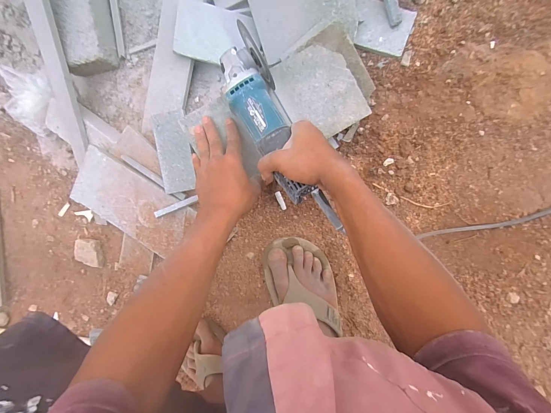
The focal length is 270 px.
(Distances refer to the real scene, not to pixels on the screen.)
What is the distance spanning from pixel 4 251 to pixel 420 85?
100.0 centimetres

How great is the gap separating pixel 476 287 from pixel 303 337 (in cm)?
51.0

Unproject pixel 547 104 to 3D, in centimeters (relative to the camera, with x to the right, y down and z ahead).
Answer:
(47.3, -17.7, 47.4)

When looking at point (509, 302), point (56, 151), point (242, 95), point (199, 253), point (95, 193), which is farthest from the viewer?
point (56, 151)

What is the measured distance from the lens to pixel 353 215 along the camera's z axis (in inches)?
12.41

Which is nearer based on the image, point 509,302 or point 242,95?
point 242,95

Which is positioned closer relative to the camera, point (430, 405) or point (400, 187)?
point (430, 405)

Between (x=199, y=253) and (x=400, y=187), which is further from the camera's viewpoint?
(x=400, y=187)

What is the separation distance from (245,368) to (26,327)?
305 millimetres

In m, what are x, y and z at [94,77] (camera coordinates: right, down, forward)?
(-0.379, -0.271, 0.574)

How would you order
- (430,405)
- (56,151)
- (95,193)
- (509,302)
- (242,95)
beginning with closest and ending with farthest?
(430,405)
(242,95)
(509,302)
(95,193)
(56,151)

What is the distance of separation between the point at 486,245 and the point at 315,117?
15.21 inches

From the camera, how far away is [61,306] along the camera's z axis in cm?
64.0

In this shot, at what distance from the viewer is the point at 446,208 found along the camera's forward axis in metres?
0.507

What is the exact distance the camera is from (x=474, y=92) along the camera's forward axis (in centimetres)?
49.1

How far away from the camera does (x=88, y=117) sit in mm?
572

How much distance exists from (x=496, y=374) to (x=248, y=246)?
15.92 inches

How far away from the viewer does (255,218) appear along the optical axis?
534 millimetres

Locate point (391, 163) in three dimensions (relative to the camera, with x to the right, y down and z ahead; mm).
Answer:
(215, -80, 506)

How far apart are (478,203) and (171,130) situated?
22.97 inches

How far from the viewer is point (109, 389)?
0.220 meters

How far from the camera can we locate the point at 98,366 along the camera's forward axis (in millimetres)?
233

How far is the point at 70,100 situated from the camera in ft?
1.746
